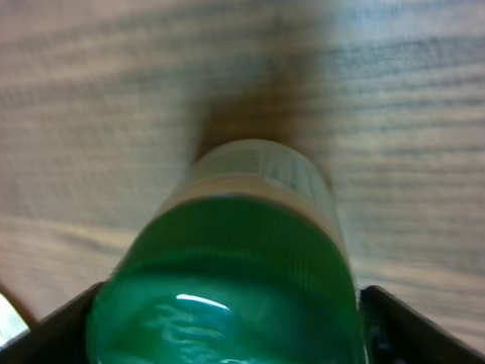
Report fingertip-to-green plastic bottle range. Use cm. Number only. 4.0
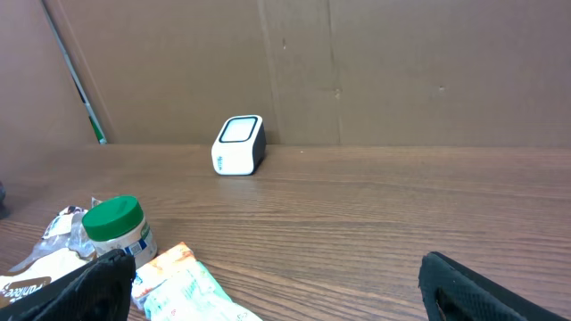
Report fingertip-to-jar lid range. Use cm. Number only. 32.2
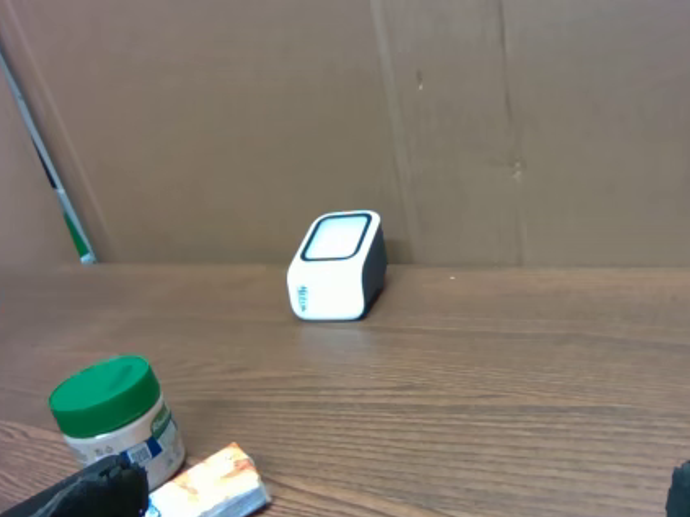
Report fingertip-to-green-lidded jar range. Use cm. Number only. 32.0
